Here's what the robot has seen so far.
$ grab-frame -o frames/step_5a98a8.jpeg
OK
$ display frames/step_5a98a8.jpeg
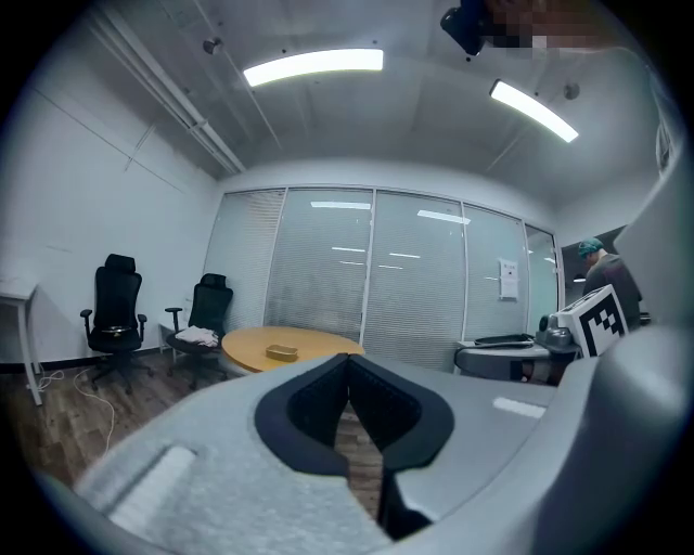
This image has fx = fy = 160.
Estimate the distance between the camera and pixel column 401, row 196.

178 centimeters

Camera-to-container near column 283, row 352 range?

86 centimeters

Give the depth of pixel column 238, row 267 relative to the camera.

183 centimeters

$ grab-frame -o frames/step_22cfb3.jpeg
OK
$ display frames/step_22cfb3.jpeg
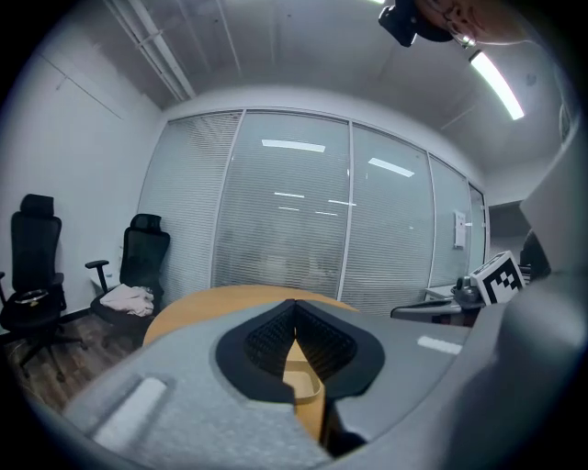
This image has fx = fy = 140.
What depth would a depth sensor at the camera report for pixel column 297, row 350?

37 centimeters

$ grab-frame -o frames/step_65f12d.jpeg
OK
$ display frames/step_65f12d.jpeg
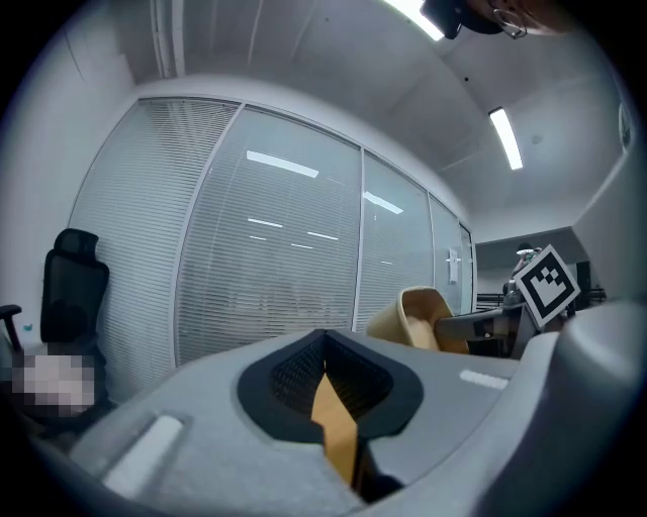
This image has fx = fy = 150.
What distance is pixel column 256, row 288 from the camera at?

79 centimeters

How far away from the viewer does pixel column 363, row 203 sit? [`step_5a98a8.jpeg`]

181 centimeters

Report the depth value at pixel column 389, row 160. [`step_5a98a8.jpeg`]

186 centimeters

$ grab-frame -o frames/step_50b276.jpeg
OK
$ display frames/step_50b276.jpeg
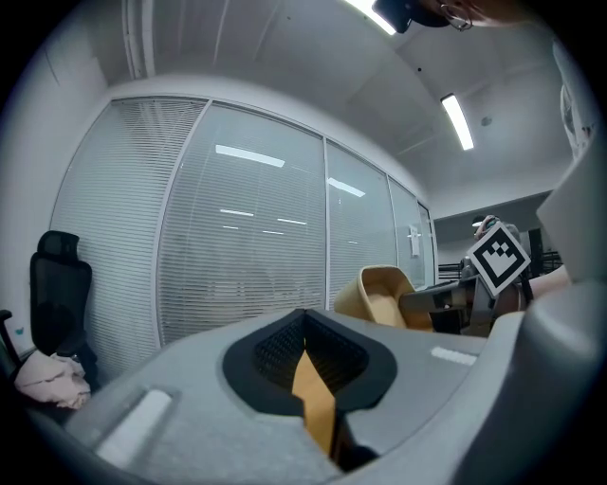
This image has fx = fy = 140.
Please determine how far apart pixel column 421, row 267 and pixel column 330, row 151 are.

231 centimeters

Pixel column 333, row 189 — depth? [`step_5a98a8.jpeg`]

186 centimeters

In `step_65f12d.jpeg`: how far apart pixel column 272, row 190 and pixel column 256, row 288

60 centimeters

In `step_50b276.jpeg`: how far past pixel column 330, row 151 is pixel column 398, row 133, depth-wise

83 centimeters

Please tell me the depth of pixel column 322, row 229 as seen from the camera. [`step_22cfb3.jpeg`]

111 centimeters

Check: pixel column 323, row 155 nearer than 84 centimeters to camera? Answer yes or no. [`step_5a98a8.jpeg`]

no

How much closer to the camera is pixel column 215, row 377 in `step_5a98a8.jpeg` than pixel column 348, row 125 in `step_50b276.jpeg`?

24 centimeters

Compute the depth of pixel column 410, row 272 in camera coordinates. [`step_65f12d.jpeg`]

134 centimeters

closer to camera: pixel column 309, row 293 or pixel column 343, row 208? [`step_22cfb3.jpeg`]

pixel column 309, row 293

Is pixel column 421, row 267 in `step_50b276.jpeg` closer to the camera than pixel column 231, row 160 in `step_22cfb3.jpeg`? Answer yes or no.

no

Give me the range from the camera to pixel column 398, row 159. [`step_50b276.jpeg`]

215 centimeters

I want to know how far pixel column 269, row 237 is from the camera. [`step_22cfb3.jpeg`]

110 centimeters

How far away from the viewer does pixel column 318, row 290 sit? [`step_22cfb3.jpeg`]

109 centimeters

